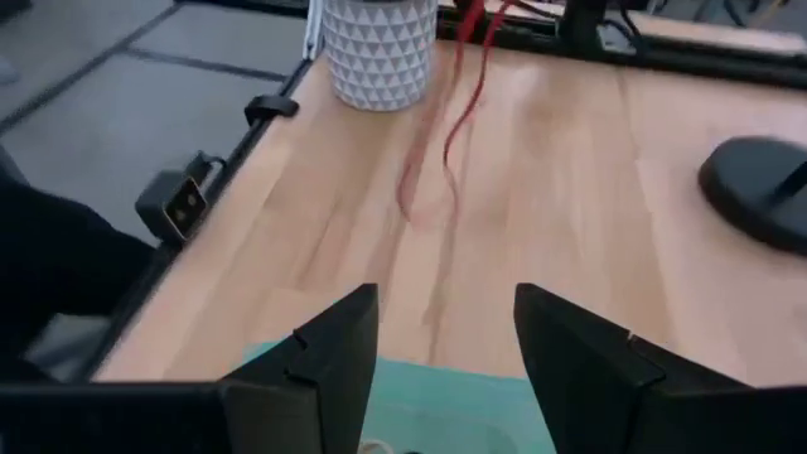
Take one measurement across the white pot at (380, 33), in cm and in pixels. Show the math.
Real size ≈ 11.7 cm
Opposite edges: (328, 55), (431, 55)
Size in pixels = 431 − 328 = 103 px
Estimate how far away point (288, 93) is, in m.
0.508
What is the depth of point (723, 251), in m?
0.380
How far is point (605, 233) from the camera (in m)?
0.388
